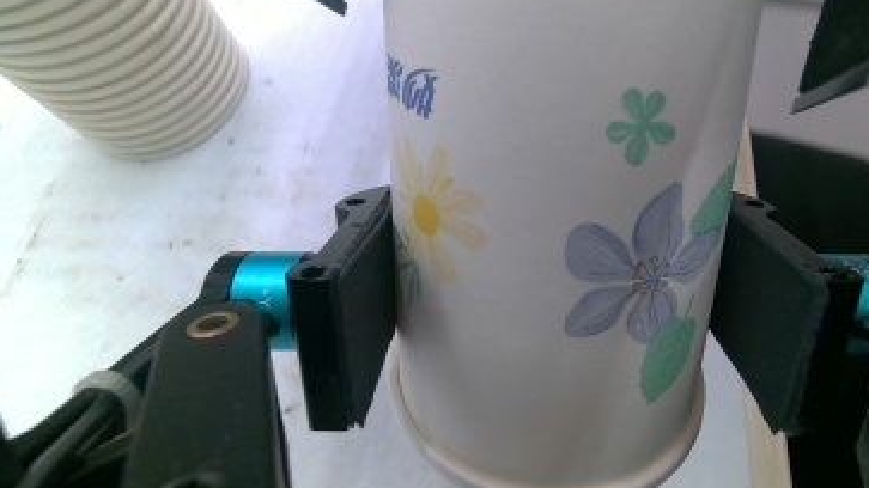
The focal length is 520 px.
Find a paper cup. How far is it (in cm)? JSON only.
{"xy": [570, 34], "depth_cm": 5.7}
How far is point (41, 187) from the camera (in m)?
0.21
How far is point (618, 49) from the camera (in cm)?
5.8
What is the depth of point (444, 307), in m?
0.07
